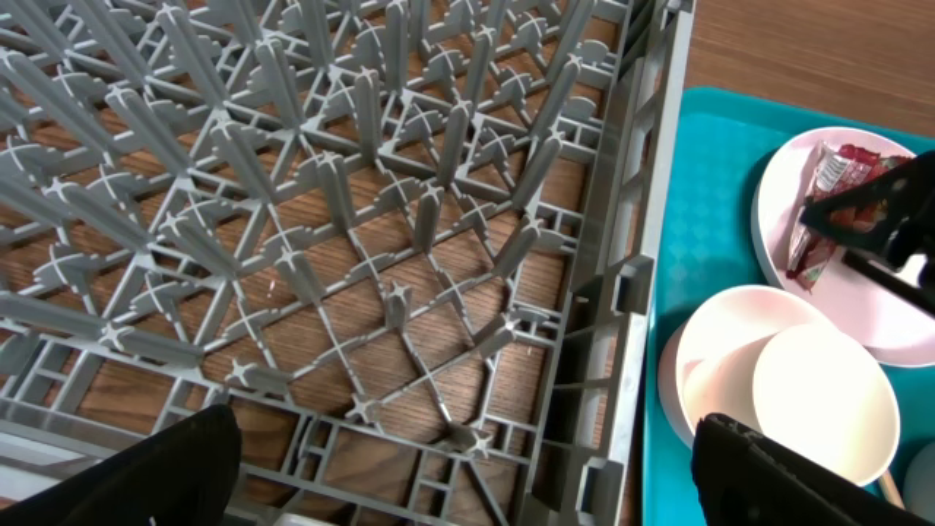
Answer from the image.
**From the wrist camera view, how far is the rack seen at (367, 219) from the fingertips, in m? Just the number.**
0.235

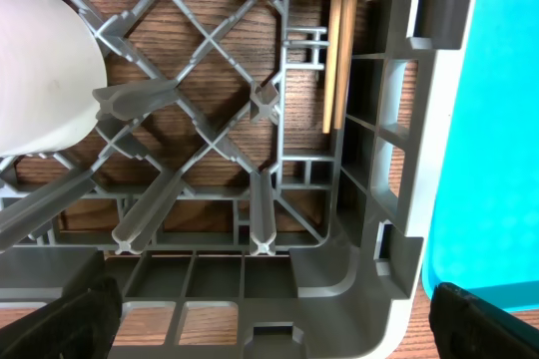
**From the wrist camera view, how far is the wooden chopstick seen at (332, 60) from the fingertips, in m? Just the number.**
0.124

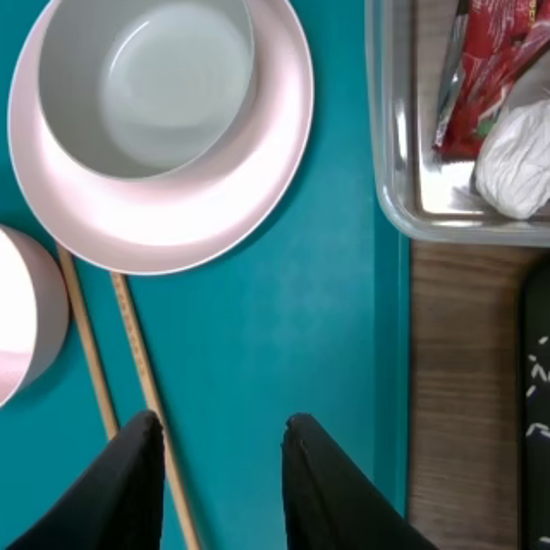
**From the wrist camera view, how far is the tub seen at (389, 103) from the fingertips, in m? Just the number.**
0.141

